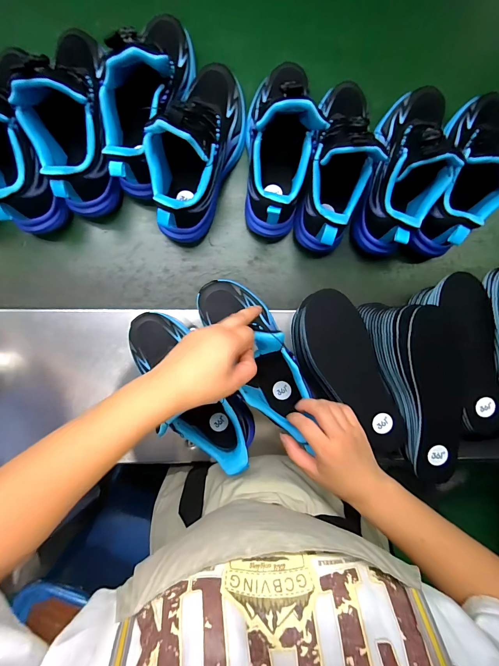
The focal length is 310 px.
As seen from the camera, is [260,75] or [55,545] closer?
[260,75]

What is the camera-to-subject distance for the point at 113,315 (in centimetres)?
46.0

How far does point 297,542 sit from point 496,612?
16.7 centimetres

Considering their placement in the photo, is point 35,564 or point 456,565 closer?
point 456,565

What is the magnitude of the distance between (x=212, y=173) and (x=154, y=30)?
0.734ft

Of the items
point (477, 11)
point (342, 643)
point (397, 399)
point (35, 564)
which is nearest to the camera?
point (342, 643)

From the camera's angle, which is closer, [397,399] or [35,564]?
[397,399]

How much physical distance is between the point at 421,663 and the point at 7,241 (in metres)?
0.65

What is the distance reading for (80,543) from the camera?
2.970ft

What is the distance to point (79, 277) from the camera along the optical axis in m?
0.52

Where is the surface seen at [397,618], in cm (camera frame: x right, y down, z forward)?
(8.6, 16.5, 18.0)

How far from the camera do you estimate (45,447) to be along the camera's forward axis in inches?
8.88

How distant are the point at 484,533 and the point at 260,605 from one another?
1549mm

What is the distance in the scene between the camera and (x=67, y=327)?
47.7 centimetres

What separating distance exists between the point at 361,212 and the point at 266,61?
283mm

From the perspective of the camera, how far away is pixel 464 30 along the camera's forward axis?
0.59 metres

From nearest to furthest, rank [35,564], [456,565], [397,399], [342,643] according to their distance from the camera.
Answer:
[342,643] → [456,565] → [397,399] → [35,564]

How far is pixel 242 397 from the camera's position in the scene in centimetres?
37.8

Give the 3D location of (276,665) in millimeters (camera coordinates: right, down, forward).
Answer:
(14, 179, 167)

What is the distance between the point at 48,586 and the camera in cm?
61.7

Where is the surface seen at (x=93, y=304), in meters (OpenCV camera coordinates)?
(-0.272, -0.049, 0.538)

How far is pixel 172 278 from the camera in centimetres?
48.7

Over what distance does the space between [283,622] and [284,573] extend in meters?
0.02
